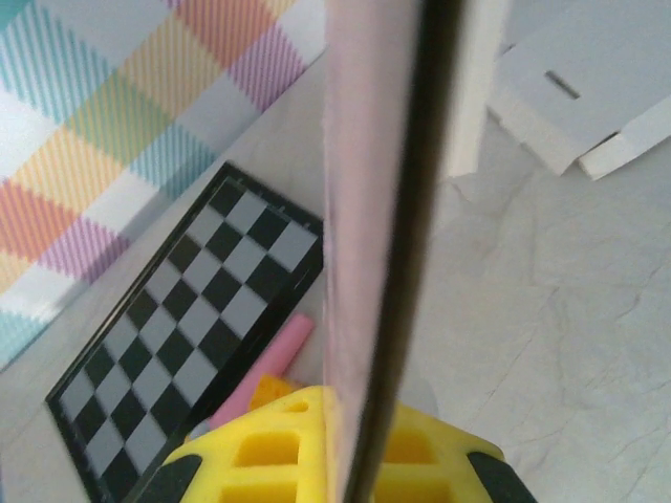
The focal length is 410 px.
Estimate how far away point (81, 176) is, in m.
0.50
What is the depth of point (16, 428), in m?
0.55
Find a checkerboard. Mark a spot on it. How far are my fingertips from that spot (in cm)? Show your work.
Where the fingertips would meet: pixel (333, 408), depth: about 9.3 cm
Checkerboard: pixel (229, 275), depth: about 43.0 cm
Ahead = object depth - fingertip depth = 43.0 - 9.3 = 33.7 cm
Right of the fingertips: about -10.6 cm
Down from the fingertips: about -1.2 cm
Straight-line distance = sqrt(ahead^2 + right^2 + down^2) = sqrt(33.7^2 + (-10.6)^2 + (-1.2)^2) = 35.3 cm
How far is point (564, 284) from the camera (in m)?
0.33
